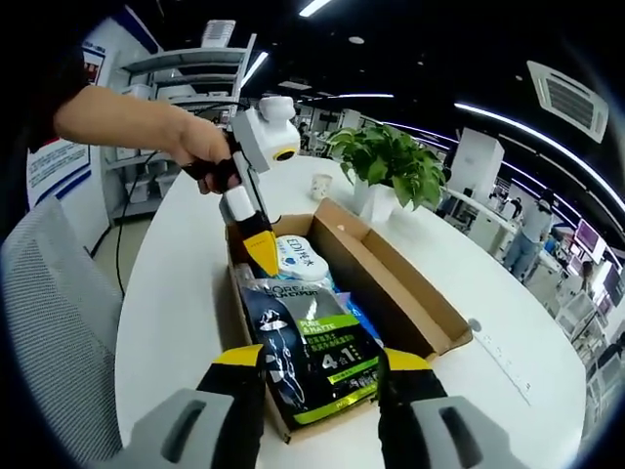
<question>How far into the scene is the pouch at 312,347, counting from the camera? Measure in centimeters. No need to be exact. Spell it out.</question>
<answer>seventeen centimetres</answer>
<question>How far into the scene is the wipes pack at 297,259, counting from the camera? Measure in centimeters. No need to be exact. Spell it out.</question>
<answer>twenty-eight centimetres</answer>
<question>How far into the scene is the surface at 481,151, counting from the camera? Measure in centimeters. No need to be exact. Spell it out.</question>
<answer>three hundred fifty-eight centimetres</answer>
